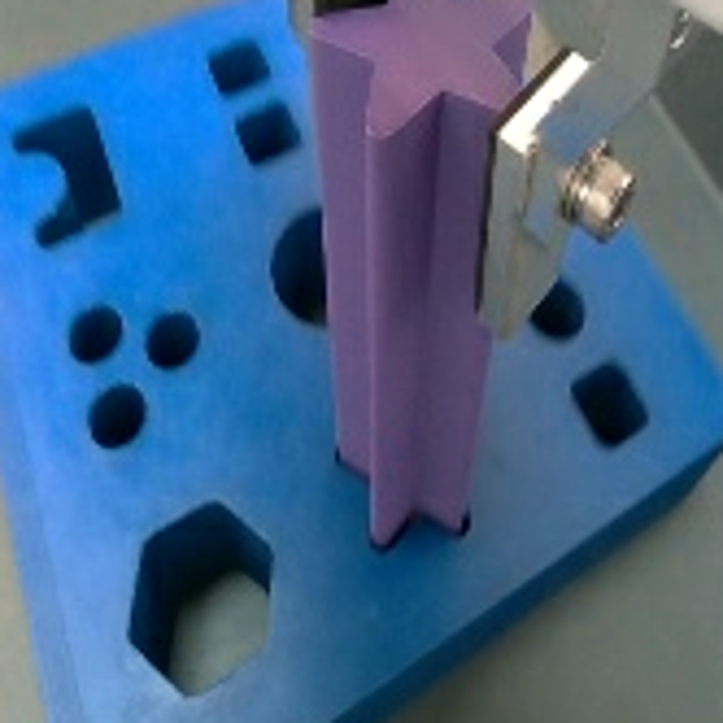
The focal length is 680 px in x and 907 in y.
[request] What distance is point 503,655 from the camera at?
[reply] Point 503,655 appears at a camera distance of 23.9cm.
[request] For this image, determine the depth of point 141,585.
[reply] The distance between the lens and point 141,585 is 20.3cm.
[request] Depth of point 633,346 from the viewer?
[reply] Along the camera's viewing axis, point 633,346 is 23.4cm out.
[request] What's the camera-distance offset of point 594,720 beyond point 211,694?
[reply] The depth of point 594,720 exceeds that of point 211,694 by 4.3cm.
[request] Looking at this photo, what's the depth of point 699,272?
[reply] The image puts point 699,272 at a depth of 30.9cm.
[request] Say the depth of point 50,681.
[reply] Point 50,681 sits 18.7cm from the camera.
